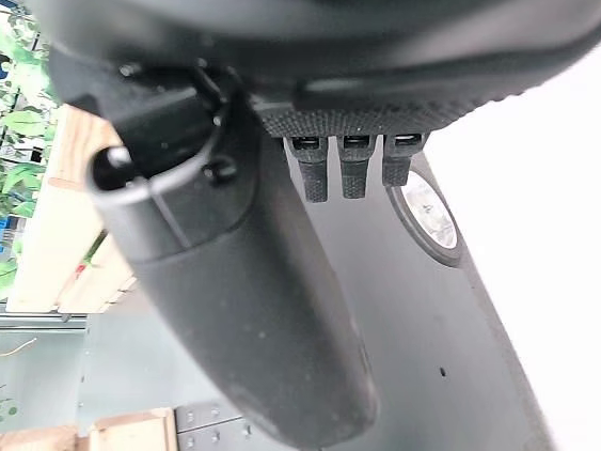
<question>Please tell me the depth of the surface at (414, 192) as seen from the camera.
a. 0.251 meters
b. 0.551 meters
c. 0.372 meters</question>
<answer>b</answer>
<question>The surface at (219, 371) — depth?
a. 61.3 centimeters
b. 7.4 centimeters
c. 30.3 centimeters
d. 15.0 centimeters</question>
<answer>b</answer>
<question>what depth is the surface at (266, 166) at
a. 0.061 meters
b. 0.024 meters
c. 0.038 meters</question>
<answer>a</answer>
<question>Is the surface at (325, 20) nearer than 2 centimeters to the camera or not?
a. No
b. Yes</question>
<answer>a</answer>
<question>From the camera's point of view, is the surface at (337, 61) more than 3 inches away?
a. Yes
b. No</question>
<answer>b</answer>
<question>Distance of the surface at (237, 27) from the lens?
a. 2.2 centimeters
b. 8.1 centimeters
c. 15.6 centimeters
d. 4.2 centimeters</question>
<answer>d</answer>
